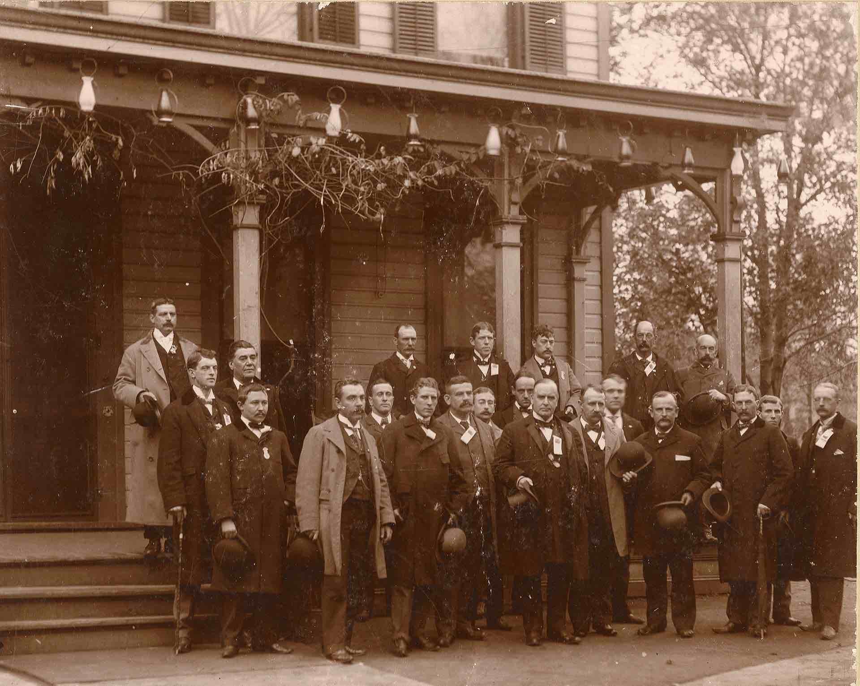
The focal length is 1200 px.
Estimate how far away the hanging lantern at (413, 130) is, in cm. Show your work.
Endpoints: (409, 113), (415, 148)
Actual size ~ 30.4 cm
Apparent size = sqrt((415 - 409)**2 + (148 - 113)**2) = 36 px
Depth = focal length * actual size / apparent size = 1200 * 30.4 / 36 = 1013.3 cm
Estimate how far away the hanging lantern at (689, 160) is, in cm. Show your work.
Endpoints: (690, 147), (686, 173)
Actual size ~ 26.5 cm
Apparent size = sqrt((690 - 686)**2 + (173 - 147)**2) = 26 px
Depth = focal length * actual size / apparent size = 1200 * 26.5 / 26 = 1223.1 cm
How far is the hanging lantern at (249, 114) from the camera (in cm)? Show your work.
Endpoints: (245, 94), (256, 129)
Actual size ~ 29.9 cm
Apparent size = sqrt((256 - 245)**2 + (129 - 94)**2) = 37 px
Depth = focal length * actual size / apparent size = 1200 * 29.9 / 37 = 969.7 cm
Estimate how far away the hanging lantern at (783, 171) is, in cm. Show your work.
Endpoints: (784, 155), (784, 183)
Actual size ~ 27.6 cm
Apparent size = 183 - 155 = 28 px
Depth = focal length * actual size / apparent size = 1200 * 27.6 / 28 = 1182.9 cm
